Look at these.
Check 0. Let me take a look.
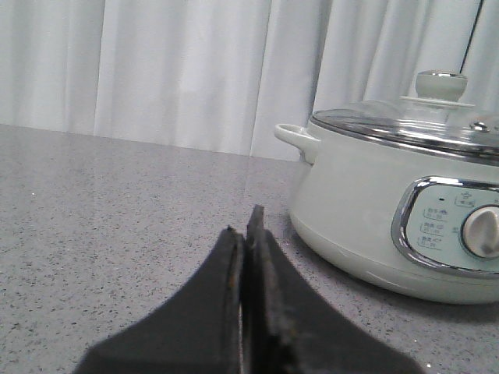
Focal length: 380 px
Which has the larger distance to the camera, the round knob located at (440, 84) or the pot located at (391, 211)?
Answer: I'd go with the round knob.
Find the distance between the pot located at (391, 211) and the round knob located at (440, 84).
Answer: Looks like 14.7 cm.
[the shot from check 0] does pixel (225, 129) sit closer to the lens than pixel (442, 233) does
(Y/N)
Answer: N.
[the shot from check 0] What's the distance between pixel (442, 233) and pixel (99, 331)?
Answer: They're about 24.9 cm apart.
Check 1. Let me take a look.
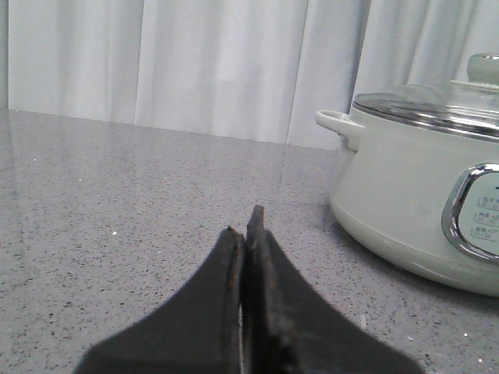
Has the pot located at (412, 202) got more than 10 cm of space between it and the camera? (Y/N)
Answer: Y.
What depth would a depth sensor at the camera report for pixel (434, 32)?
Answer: The camera is 71.4 cm from pixel (434, 32).
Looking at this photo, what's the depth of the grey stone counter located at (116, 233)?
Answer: 34.6 cm.
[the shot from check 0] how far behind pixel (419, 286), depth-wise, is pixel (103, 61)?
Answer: It's 41.3 cm deeper.
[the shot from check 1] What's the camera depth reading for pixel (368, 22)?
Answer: Roughly 70.2 cm.
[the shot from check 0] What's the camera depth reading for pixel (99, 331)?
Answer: About 24.5 cm from the camera.
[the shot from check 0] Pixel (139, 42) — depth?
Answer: Looks like 71.7 cm.
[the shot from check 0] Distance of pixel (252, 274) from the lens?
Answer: The camera is 10.1 cm from pixel (252, 274).
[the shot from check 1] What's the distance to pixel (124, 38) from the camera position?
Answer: That's 72.6 cm.
